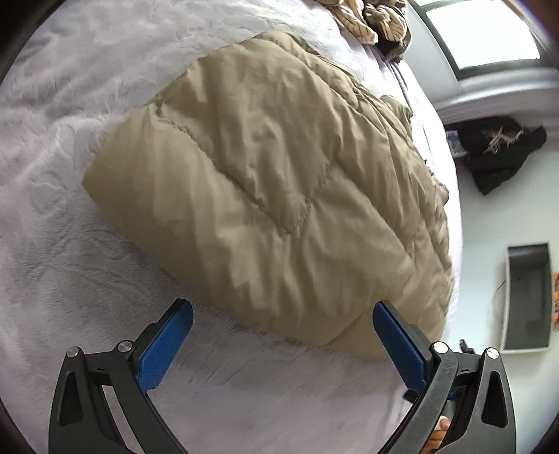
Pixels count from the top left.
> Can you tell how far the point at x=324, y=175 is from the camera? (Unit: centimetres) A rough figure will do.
~12 cm
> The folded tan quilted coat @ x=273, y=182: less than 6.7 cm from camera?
no
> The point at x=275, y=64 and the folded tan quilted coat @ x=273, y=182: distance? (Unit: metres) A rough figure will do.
~0.09 m
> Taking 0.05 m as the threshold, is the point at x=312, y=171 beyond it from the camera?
yes
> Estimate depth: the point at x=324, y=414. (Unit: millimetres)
~171 mm
